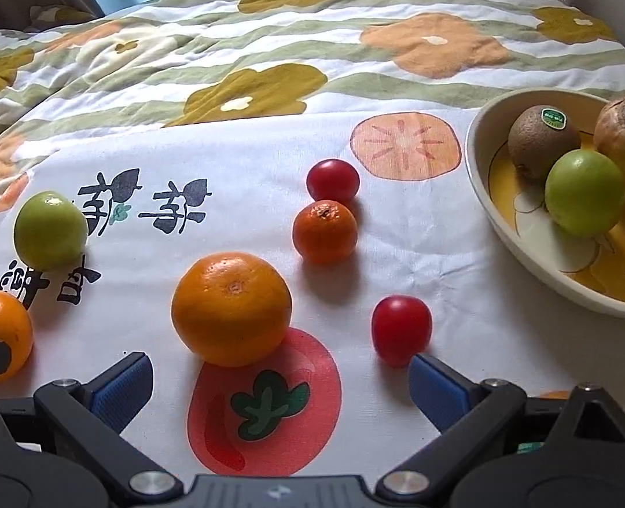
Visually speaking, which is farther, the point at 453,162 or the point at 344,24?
the point at 344,24

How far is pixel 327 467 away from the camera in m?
0.182

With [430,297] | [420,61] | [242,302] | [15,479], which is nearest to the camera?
[15,479]

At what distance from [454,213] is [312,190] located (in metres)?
0.091

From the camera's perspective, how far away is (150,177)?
31.7cm

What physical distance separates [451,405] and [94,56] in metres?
1.102

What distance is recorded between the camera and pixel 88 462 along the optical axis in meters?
0.061

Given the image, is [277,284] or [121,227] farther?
[121,227]

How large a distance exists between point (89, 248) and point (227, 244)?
4.18 inches

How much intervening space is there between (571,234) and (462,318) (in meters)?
0.095

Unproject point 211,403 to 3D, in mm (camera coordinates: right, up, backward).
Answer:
(-50, -76, -206)

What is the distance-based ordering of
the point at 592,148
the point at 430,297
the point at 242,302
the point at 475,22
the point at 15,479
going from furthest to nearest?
the point at 475,22
the point at 592,148
the point at 430,297
the point at 242,302
the point at 15,479

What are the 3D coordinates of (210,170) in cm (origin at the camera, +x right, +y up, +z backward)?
(-7.5, 6.2, -31.3)

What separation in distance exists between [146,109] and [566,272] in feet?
2.436

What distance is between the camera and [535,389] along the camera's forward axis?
0.190 meters

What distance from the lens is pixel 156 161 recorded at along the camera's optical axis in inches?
12.97

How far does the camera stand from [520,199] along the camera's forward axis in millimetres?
256

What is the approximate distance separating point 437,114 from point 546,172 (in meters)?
0.113

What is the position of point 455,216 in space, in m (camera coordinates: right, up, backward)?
(0.090, 0.024, -0.261)

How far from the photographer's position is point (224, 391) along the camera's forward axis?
209 mm

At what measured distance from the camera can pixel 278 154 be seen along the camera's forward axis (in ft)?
1.032

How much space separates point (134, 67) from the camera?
0.841 m
